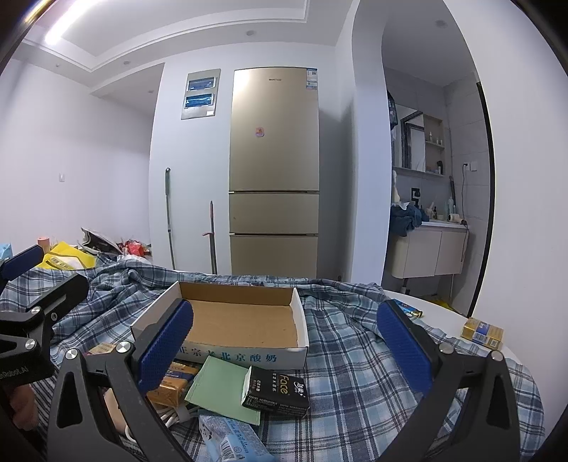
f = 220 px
Operator: How far would I have to move to get from the green sleeve at 217,387 to the gold fridge at 273,171 in a straight line?
Robot: Approx. 116.3 cm
Operator: How far would I have to move to get from the cardboard tray at 245,352 to the black Face pack at 277,391 in a straight line?
Robot: Approx. 7.1 cm
Operator: How far would I have to move to get from point 265,366 to point 426,183 in a straight line?
Robot: Approx. 204.8 cm
Operator: How far would I have to move to get from point 272,300 to point 332,237 in a straight line?
Robot: Approx. 142.8 cm
Operator: How far would I have to move to get from point 107,300 to point 151,237 in a straight line?
Robot: Approx. 174.1 cm
